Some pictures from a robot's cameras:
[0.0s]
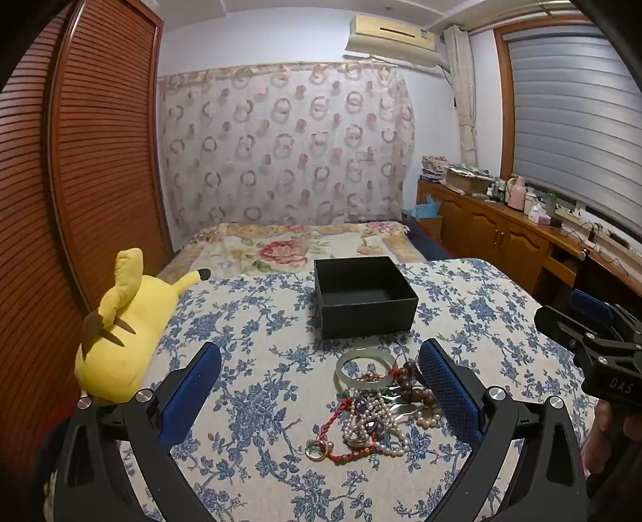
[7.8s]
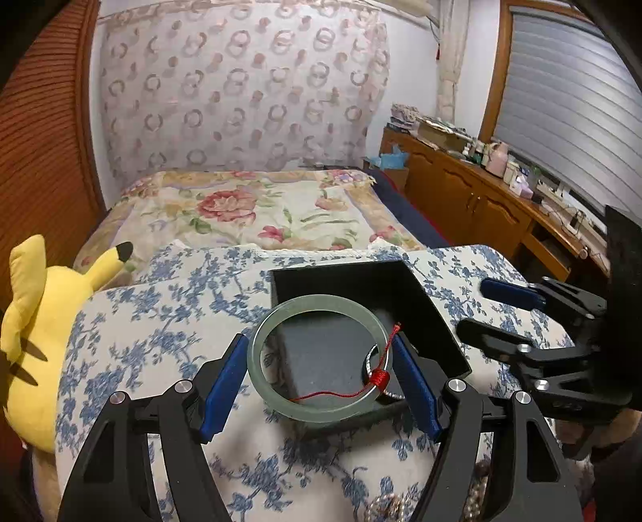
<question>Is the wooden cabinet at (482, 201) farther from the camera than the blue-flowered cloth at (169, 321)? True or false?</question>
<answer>true</answer>
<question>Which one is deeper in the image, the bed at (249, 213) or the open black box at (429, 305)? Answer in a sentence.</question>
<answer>That's the bed.</answer>
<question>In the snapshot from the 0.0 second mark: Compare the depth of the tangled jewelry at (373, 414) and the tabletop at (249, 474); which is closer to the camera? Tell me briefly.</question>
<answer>Looks like the tabletop.</answer>
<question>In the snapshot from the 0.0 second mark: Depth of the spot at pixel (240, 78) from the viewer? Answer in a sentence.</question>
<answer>It's about 152cm away.</answer>
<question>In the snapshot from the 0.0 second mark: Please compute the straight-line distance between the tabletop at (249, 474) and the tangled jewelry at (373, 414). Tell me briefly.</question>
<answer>Close to 13cm.</answer>
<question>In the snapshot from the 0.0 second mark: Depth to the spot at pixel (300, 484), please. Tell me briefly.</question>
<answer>Looks like 16cm.</answer>
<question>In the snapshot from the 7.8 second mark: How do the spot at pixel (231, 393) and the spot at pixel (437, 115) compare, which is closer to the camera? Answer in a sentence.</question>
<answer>The closer one is the spot at pixel (231, 393).</answer>
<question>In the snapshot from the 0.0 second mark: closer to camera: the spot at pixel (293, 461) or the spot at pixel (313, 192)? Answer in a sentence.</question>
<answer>That would be the spot at pixel (293, 461).</answer>
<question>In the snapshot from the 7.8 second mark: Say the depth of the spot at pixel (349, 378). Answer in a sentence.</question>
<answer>It's about 19cm away.</answer>
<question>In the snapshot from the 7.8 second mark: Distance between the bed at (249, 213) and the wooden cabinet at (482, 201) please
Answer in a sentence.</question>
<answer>My estimate is 127cm.</answer>
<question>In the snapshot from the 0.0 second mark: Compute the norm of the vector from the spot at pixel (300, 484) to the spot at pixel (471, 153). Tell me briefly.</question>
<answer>243cm</answer>
